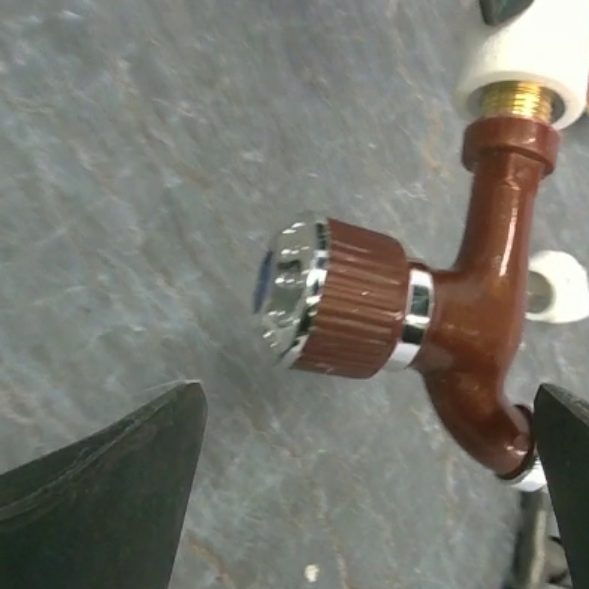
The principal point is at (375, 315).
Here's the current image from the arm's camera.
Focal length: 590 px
Operator: What translation vector, in millimeters, points from the camera to the white elbow fitting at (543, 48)? Axes: x right, y down, z forward.
Robot: [44, -69, 150]
Operator: the fingertips are the origin. camera axes are x right, y down, z forward. where is the reddish-brown faucet, in millimeters?
Robot: [-3, -22, -23]
